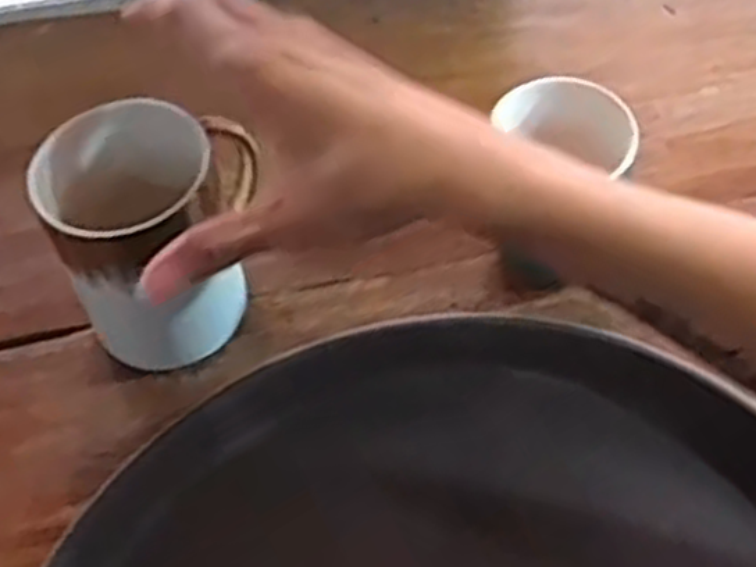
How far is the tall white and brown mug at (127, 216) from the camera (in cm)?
45.0
